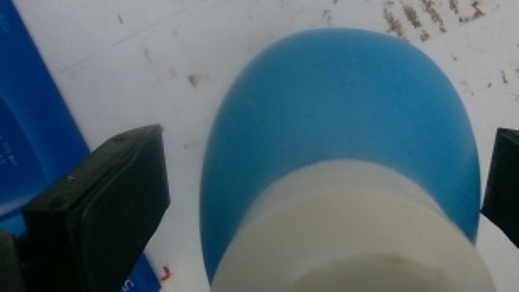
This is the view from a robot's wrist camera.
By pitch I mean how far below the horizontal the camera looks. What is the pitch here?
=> 73 deg.
